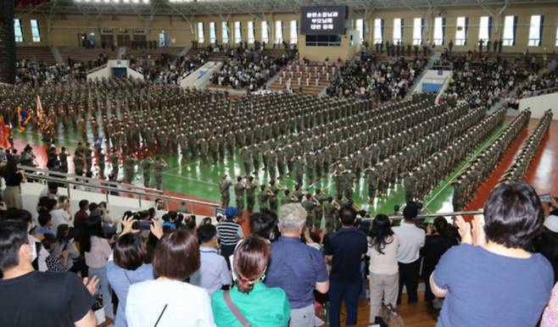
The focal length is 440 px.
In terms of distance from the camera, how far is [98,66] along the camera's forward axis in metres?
38.1

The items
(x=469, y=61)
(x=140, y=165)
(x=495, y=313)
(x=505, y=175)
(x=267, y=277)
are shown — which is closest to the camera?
(x=495, y=313)

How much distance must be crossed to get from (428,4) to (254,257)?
3514cm

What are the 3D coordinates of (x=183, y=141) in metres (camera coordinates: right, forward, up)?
(-3.25, 15.02, 0.74)

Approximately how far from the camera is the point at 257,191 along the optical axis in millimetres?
12461

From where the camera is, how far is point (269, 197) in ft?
33.7

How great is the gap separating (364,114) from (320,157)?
756cm

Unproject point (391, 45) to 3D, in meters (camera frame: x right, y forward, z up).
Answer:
(8.84, 34.72, 9.31)

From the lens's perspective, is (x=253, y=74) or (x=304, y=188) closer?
(x=304, y=188)

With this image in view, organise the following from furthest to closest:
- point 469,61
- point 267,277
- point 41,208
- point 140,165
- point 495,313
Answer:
point 469,61 > point 140,165 > point 41,208 > point 267,277 > point 495,313

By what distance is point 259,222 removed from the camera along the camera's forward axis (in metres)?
3.62

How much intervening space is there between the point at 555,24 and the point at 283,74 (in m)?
19.0

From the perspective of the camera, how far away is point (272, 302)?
2.17 m

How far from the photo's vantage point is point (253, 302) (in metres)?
2.16

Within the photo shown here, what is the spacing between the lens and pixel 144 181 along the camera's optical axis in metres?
12.2

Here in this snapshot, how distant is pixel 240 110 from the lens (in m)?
21.4

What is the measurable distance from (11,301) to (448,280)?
1921mm

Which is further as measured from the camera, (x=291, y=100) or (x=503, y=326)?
(x=291, y=100)

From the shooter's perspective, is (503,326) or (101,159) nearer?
(503,326)

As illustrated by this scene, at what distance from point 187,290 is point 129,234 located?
2.66ft

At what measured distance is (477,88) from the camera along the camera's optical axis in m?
26.7

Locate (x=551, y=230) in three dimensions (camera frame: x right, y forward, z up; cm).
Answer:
(215, 347, -52)

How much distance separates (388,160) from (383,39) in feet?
89.2
